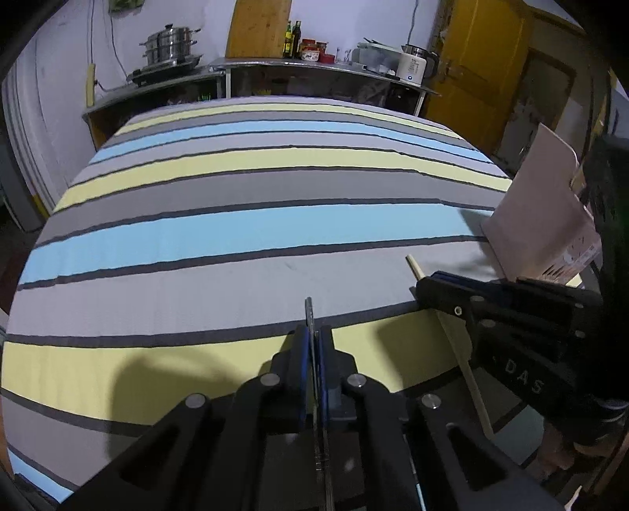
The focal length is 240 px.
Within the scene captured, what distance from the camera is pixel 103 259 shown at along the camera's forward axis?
0.133 metres

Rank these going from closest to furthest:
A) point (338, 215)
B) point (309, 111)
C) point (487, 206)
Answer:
point (338, 215)
point (487, 206)
point (309, 111)

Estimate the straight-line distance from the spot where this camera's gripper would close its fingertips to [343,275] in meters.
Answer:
0.044

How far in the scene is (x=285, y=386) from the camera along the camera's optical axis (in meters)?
0.079

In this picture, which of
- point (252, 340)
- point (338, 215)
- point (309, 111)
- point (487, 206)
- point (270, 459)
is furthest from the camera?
point (309, 111)

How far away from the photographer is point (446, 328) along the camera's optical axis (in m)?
0.138

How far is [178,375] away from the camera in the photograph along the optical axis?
0.103 metres

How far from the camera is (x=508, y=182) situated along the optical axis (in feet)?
1.094

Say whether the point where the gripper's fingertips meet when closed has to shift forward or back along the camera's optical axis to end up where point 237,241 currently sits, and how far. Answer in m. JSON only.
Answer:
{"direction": "forward", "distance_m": 0.028}

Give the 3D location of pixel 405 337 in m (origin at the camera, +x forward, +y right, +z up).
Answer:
(0.133, 0.056, -0.040)

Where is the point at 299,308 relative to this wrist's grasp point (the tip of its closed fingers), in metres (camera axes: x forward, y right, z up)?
(0.005, -0.006, 0.013)

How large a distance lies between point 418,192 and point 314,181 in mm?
110

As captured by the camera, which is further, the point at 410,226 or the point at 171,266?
the point at 410,226

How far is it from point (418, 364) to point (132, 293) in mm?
181

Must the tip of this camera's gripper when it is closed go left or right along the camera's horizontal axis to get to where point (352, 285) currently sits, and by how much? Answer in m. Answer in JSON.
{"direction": "right", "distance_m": 0.026}

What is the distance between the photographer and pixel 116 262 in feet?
0.439

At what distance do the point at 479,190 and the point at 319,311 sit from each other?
30.5 cm

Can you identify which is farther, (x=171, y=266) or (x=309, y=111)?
(x=309, y=111)

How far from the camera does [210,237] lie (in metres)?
0.158

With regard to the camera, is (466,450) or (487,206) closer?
(466,450)

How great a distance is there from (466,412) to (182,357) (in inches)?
6.57

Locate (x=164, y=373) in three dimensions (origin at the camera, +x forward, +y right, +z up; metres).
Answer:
(0.102, -0.077, -0.054)

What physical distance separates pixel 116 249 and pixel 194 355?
0.110 metres

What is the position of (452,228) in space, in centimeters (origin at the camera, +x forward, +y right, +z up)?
(20.0, 13.4, 3.9)

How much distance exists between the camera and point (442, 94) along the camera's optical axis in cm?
100.7

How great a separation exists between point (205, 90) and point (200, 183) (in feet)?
3.329

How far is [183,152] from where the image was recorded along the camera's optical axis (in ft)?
0.738
